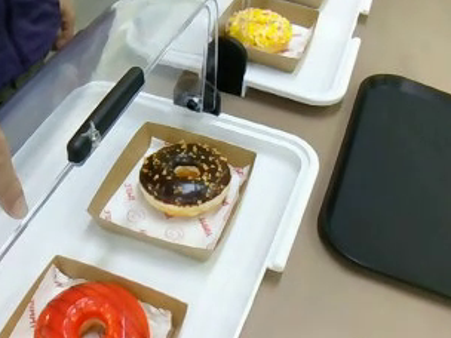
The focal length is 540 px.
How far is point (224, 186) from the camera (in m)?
0.53
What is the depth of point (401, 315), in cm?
47.0
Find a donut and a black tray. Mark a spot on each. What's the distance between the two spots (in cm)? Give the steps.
Donut: at (183, 177), depth ≈ 54.1 cm
Black tray: at (430, 203), depth ≈ 56.0 cm
Gap across the image ≈ 28.6 cm
Depth gap = 56.0 − 54.1 = 1.9 cm
Straight-line distance = √(gap across the image² + depth gap²) = √(28.6² + 1.9²) = 28.7 cm
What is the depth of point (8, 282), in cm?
49.4
